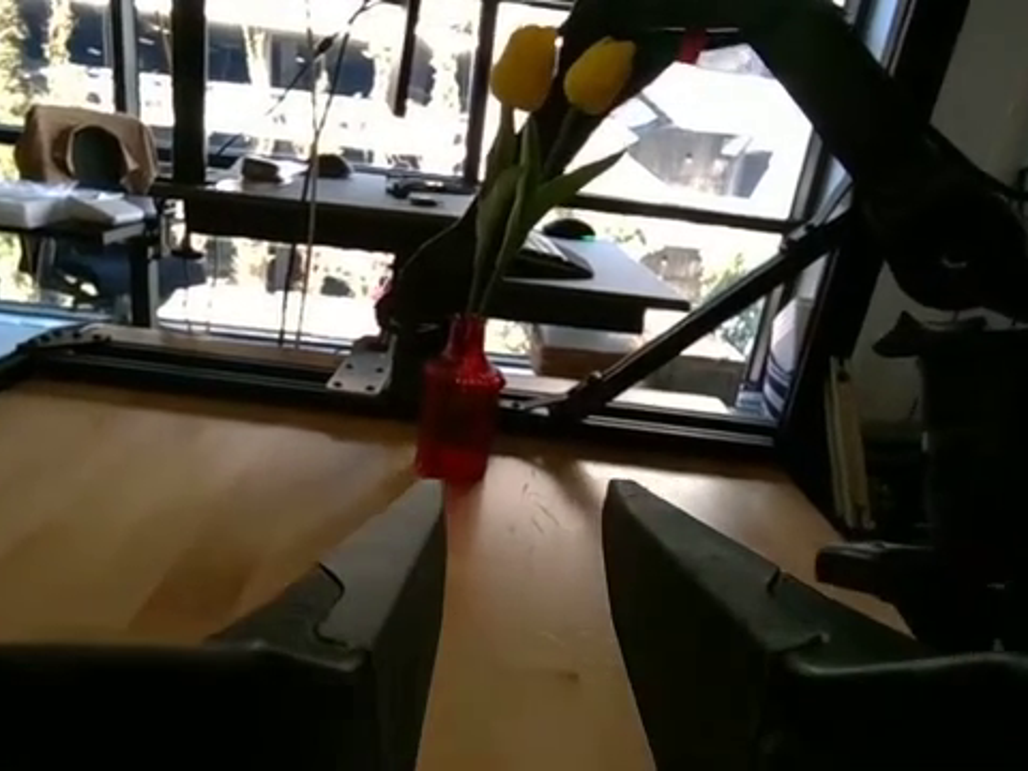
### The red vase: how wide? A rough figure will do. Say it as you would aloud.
six centimetres

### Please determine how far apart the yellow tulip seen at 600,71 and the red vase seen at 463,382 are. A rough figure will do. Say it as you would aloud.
twenty-three centimetres

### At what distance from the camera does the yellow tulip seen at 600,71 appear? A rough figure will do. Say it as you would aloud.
forty-four centimetres

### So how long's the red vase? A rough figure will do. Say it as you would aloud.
thirteen centimetres

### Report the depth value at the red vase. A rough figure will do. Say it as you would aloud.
fifty-three centimetres

